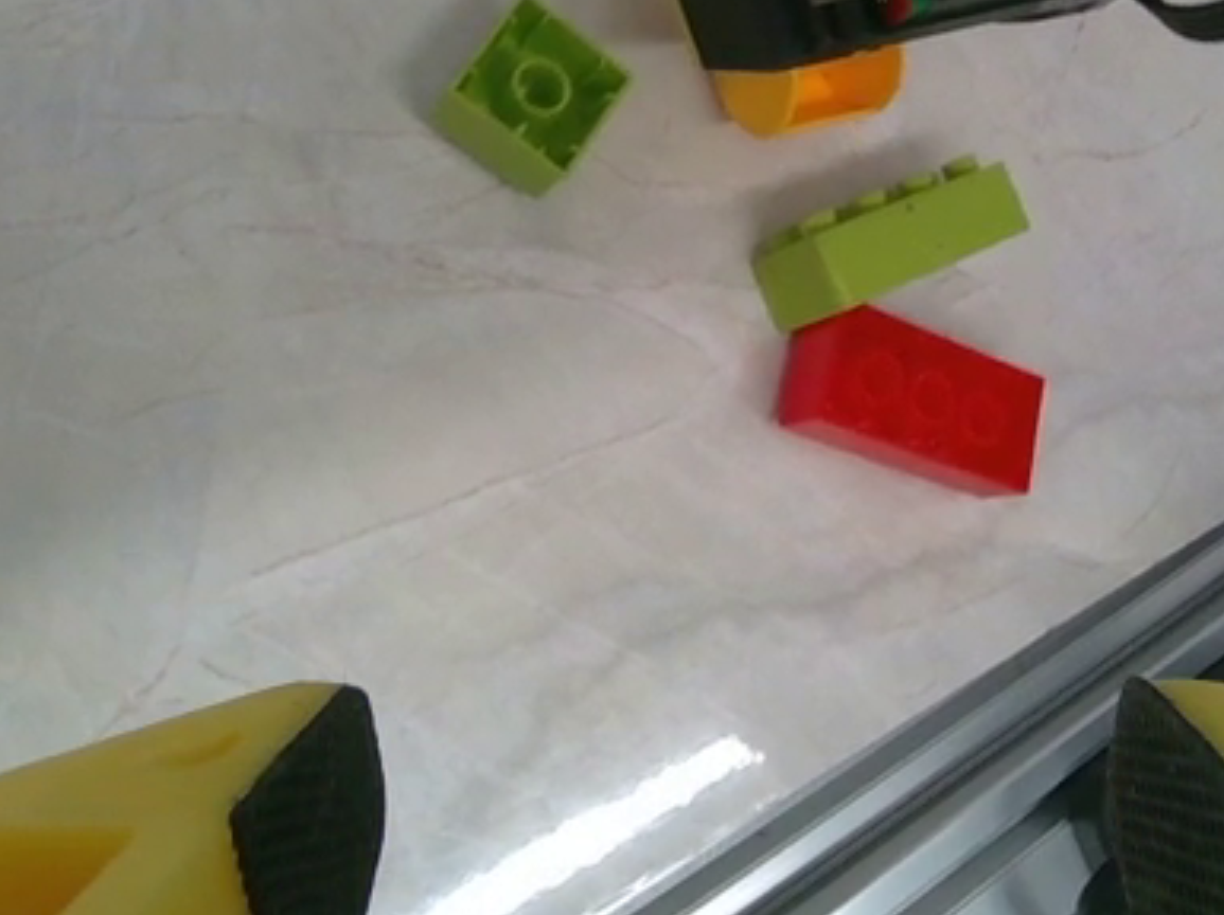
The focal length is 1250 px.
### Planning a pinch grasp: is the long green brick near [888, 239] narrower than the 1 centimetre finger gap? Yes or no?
No

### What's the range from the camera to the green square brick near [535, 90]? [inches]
Around 11.1 inches.

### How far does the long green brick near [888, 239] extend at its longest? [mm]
About 70 millimetres, I think.

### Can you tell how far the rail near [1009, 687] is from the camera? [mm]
It's roughly 325 millimetres from the lens.

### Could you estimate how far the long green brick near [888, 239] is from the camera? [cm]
It's roughly 29.8 centimetres from the lens.

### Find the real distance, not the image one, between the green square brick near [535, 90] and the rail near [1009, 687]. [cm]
It's about 19.4 centimetres.

